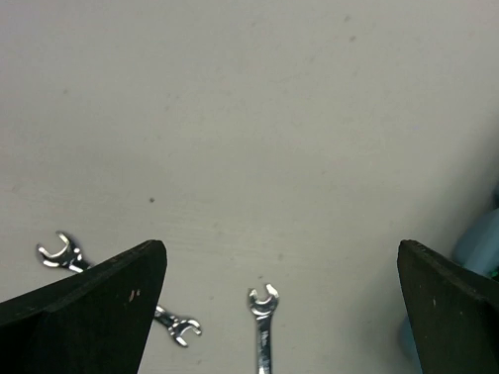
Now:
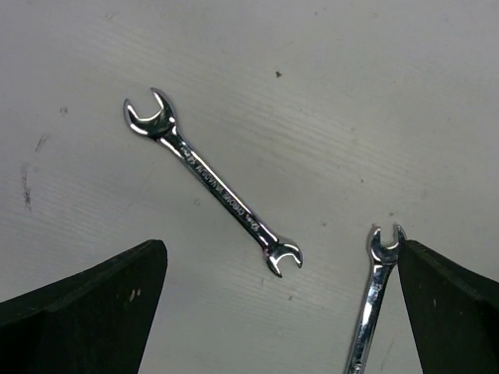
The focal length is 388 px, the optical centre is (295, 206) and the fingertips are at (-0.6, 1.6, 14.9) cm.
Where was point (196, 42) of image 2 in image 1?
[87, 192]
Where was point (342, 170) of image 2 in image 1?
[215, 255]
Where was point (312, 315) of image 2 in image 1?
[219, 371]
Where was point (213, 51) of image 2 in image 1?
[101, 196]
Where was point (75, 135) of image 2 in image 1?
out of view
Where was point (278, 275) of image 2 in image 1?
[185, 346]
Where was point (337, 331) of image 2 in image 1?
out of view
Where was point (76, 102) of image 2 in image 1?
out of view
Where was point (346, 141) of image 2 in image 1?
[213, 234]
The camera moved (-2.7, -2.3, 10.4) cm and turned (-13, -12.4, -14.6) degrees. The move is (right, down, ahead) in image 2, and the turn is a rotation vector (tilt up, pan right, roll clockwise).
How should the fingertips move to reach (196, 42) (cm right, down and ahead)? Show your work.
Match in image 1: (87, 192)
Lens distortion: small
Without the rotation = (87, 192) rotated by (13, 12.4, 14.6) degrees = (198, 67)
Disparity in y = 67 - 42 = 25 px
Pixels from centre = 67 - 206 = -139 px
Depth = (focal length * move down - pixels from centre * move ahead) / disparity = (388 * (-2.3) - (-139) * 10.4) / 25 = (-892.4 - (-1445.6)) / 25 = 553.2 / 25 = 22.1 cm
Right of the camera = (x - centre x) * depth / focal length = (196 - 295) * 22.1 / 388 = -5.6 cm
Down from the camera = (y - centre y) * depth / focal length = (42 - 206) * 22.1 / 388 = -9.3 cm
From the fingertips = (right, down, depth) - fingertips = (-5.6, -9.3, 22.1) - (-0.6, 1.6, 14.9) = (-5.0, -10.9, 7.2) cm
Between the fingers? no
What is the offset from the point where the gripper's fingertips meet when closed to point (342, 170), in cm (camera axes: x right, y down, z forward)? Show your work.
Match in image 1: (215, 255)
Lens distortion: small
Without the rotation = (215, 255) rotated by (13, 12.4, 14.6) degrees = (301, 156)
Disparity in x = 301 - 342 = -41 px
Pixels from centre = 301 - 295 = 6 px
Depth = (focal length * move right - pixels from centre * move ahead) / disparity = (388 * (-2.7) - 6 * 10.4) / (-41) = (-1047.6 - 62.4) / (-41) = -1110 / (-41) = 27.1 cm
Right of the camera = (x - centre x) * depth / focal length = (342 - 295) * 27.1 / 388 = 3.3 cm
Down from the camera = (y - centre y) * depth / focal length = (170 - 206) * 27.1 / 388 = -2.5 cm
From the fingertips = (right, down, depth) - fingertips = (3.3, -2.5, 27.1) - (-0.6, 1.6, 14.9) = (3.9, -4.1, 12.2) cm
Between the fingers? no
